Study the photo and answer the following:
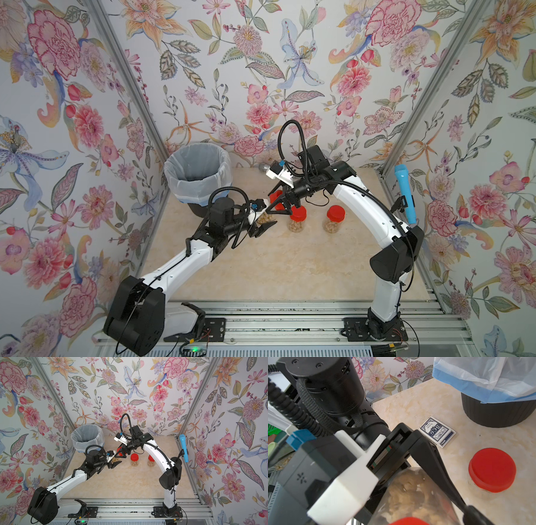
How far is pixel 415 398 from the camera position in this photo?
22.72 inches

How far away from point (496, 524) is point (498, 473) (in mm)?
144

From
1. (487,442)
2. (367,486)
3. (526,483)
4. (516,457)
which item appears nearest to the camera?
(367,486)

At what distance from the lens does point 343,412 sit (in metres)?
0.14

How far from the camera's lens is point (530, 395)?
0.25 meters

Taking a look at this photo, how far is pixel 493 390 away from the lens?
0.873ft

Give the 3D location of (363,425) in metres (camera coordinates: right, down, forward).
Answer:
(-0.048, -0.018, 0.164)

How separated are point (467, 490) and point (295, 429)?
37.9 centimetres

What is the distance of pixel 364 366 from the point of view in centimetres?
59.0

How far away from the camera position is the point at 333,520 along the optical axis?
67 mm

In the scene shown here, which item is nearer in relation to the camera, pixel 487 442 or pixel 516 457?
pixel 516 457

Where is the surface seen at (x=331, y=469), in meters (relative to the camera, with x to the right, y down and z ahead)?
(-0.036, 0.013, 0.067)

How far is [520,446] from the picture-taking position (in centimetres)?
35.7

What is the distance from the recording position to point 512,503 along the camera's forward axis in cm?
31.1

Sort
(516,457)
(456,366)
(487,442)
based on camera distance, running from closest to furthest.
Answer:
(456,366), (516,457), (487,442)

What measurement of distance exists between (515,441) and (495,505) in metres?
0.17

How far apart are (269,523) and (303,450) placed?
2.528 feet

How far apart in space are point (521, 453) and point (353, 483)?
0.43 meters

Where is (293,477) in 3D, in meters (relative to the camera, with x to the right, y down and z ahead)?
(-0.057, 0.018, 0.068)

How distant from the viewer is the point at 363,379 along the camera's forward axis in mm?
636

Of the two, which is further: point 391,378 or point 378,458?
point 391,378

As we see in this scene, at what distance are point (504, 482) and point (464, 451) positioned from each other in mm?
178

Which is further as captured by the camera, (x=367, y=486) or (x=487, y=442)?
(x=487, y=442)
